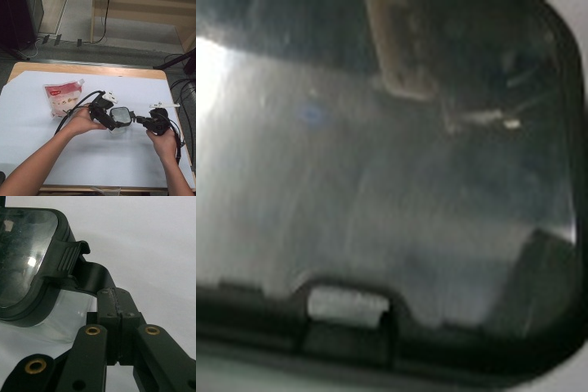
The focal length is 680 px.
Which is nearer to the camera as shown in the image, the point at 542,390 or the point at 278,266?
the point at 278,266

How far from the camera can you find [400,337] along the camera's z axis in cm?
9.6

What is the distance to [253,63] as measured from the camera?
108 mm

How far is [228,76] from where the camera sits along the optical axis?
106mm

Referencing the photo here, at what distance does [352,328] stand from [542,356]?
2.7cm

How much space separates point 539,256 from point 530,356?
0.59 inches

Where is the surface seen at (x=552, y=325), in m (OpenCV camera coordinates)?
(0.022, 0.018, 0.103)

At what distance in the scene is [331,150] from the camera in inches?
4.17

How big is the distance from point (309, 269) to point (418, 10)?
0.05 metres

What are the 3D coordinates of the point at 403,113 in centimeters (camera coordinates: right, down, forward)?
(0.1, -1.4, 11.2)

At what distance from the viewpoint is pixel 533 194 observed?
0.11 metres

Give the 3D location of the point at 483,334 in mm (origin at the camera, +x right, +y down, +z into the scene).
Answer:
(12, 19, 100)

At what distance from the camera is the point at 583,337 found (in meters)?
0.10

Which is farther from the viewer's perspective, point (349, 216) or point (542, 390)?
point (542, 390)

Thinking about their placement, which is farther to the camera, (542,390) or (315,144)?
(542,390)

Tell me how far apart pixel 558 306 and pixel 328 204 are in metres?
0.04

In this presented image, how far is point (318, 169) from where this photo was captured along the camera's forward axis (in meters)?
0.10

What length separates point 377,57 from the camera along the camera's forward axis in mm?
115

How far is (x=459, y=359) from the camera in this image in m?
0.10

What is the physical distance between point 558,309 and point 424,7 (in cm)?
5.6

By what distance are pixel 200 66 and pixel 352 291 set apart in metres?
0.04
